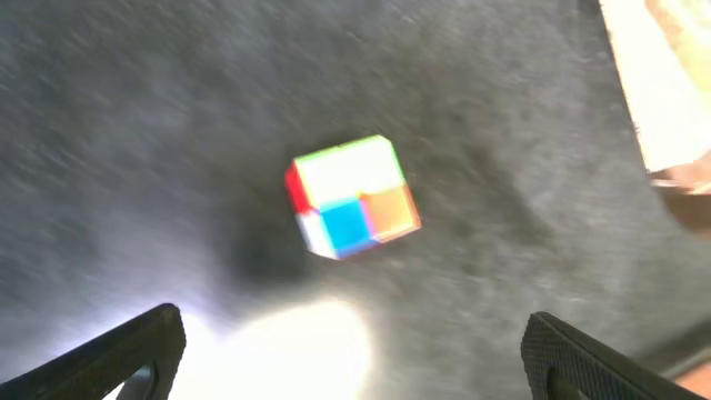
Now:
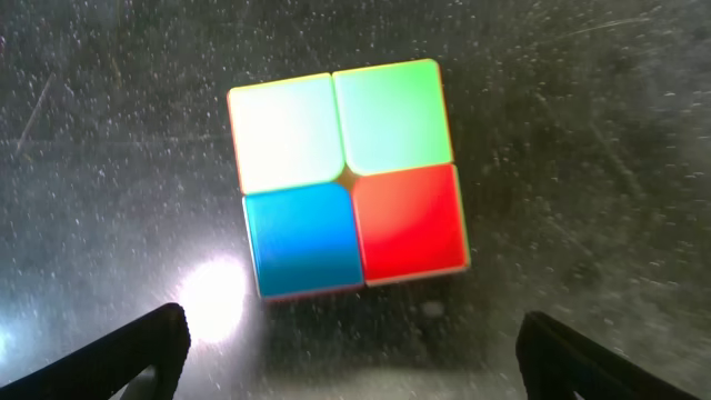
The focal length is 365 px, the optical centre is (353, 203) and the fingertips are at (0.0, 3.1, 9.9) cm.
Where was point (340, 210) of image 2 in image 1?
[361, 212]
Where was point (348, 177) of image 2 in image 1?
[363, 197]
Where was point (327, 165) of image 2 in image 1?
[353, 193]
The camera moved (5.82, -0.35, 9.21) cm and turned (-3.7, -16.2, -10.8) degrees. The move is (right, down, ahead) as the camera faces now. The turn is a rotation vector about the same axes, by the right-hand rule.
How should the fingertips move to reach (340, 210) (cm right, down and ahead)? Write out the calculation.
In image 1: (361, 212)
Lens distortion: small
With the camera's turn undone = (361, 212) rotated by (3.7, 16.2, 10.8) degrees = (468, 200)
Shift in x = 468 − 340 = 128 px
Pixels from centre = 468 − 353 = 115 px
Depth = (focal length × move right − pixels from centre × move ahead) / shift = (365 × 5.82 − 115 × 9.21) / 128 = (2124.3 − 1059.15) / 128 = 1065.15 / 128 = 8.3 cm
Right of the camera = (x − centre x) × depth / focal length = (340 − 353) × 8.3 / 365 = -0.3 cm
Down from the camera = (y − centre y) × depth / focal length = (210 − 203) × 8.3 / 365 = 0.2 cm
Offset = (right, down, depth) − fingertips = (-0.3, 0.2, 8.3) − (0.0, 3.1, 9.9) = (-0.3, -2.9, -1.6) cm
Between the fingers? no
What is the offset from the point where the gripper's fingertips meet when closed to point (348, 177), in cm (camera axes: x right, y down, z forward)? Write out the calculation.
In image 1: (363, 197)
Lens distortion: small
With the camera's turn undone = (363, 197) rotated by (3.7, 16.2, 10.8) degrees = (473, 185)
Shift in x = 473 − 348 = 125 px
Pixels from centre = 473 − 353 = 120 px
Depth = (focal length × move right − pixels from centre × move ahead) / shift = (365 × 5.82 − 120 × 9.21) / 125 = (2124.3 − 1105.2) / 125 = 1019.1 / 125 = 8.2 cm
Right of the camera = (x − centre x) × depth / focal length = (348 − 353) × 8.2 / 365 = -0.1 cm
Down from the camera = (y − centre y) × depth / focal length = (177 − 203) × 8.2 / 365 = -0.6 cm
Offset = (right, down, depth) − fingertips = (-0.1, -0.6, 8.2) − (0.0, 3.1, 9.9) = (-0.1, -3.7, -1.7) cm
Between the fingers? no
